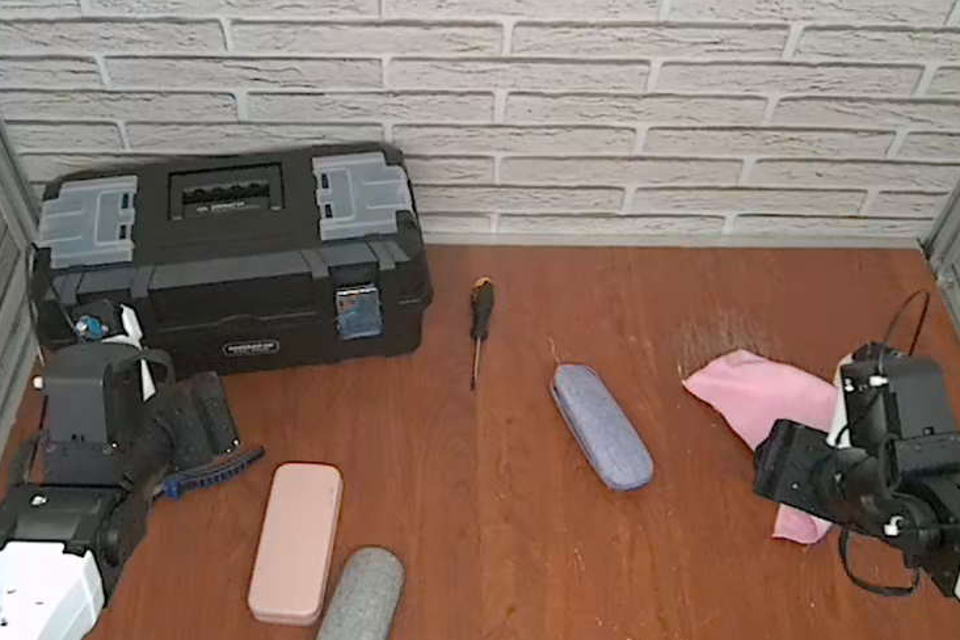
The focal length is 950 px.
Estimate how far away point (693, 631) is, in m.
0.91
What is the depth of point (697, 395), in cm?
107.1
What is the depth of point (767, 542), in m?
0.97
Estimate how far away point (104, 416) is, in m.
0.62
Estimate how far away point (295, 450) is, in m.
1.03
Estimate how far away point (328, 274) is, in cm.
97.4
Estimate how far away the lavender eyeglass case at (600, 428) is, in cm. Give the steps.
Real size ≈ 16.3 cm
Edges: (561, 365), (640, 490)
Size in the image = sqrt((640 - 561)^2 + (490 - 365)^2) = 148 px
Distance from the camera = focal length * real size / size in the image = 950 * 16.3 / 148 = 104.6 cm
